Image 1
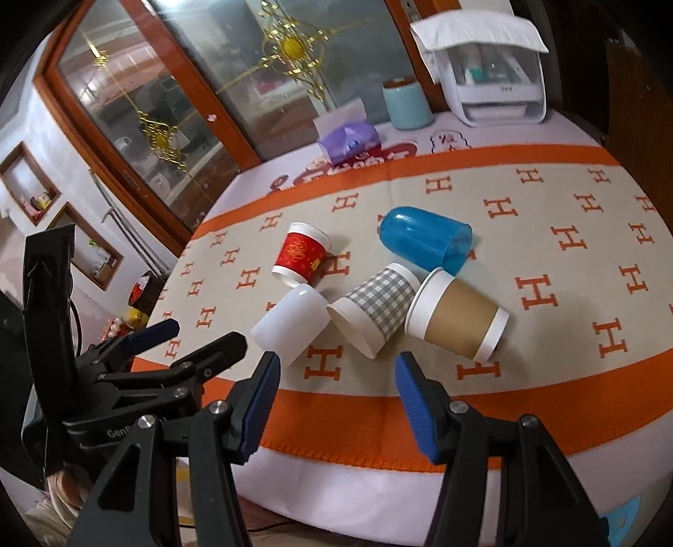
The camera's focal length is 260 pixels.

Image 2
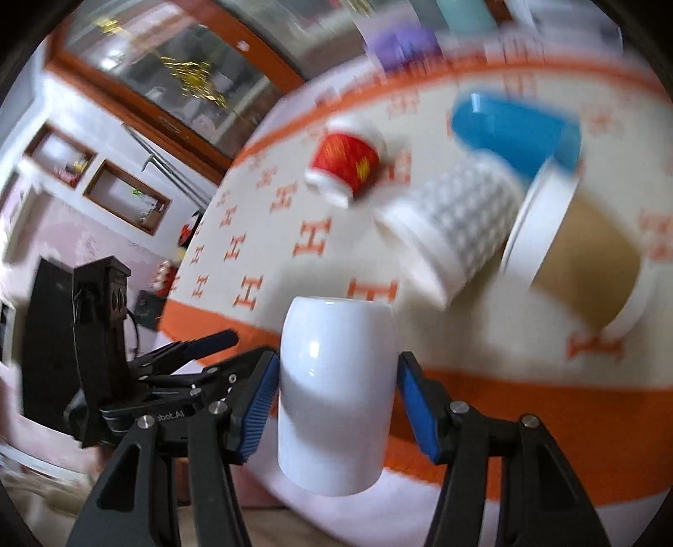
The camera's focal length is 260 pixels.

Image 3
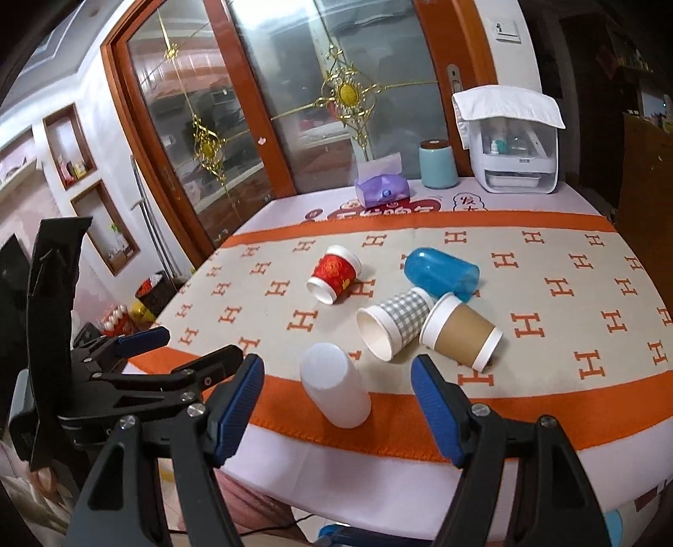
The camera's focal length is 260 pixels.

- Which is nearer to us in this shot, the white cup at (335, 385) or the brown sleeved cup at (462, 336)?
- The white cup
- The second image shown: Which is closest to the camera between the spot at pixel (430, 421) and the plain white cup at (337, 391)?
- The spot at pixel (430, 421)
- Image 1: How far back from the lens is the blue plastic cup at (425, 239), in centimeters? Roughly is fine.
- 27 cm
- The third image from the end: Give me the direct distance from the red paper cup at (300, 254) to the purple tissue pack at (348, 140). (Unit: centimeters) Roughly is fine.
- 36 cm
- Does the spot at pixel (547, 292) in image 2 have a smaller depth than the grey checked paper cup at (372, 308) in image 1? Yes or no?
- Yes
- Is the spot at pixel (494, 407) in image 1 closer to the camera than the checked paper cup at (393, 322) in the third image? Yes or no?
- Yes
